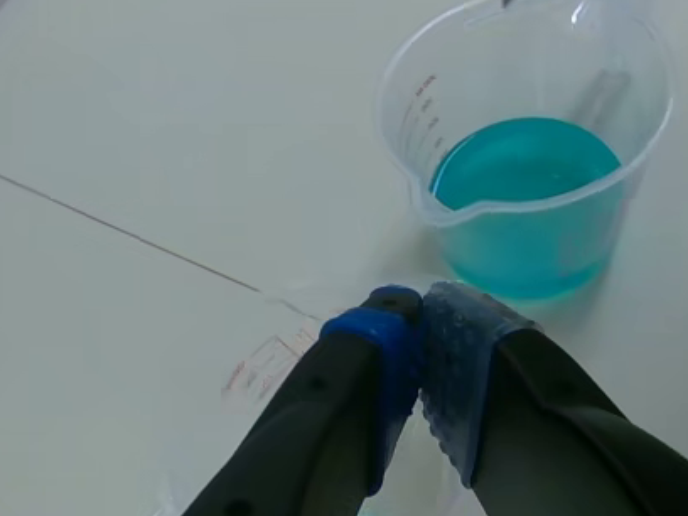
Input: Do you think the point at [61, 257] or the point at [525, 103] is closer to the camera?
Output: The point at [525, 103].
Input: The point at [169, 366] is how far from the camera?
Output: 12.2 inches.
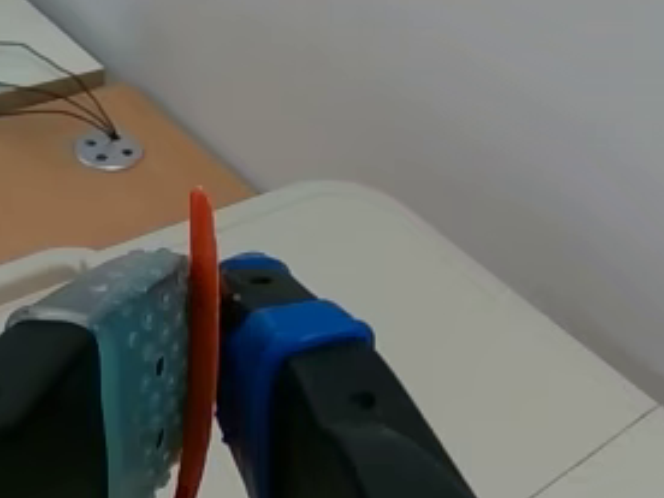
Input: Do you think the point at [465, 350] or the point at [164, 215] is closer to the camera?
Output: The point at [465, 350].
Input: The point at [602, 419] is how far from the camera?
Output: 21.1 inches.
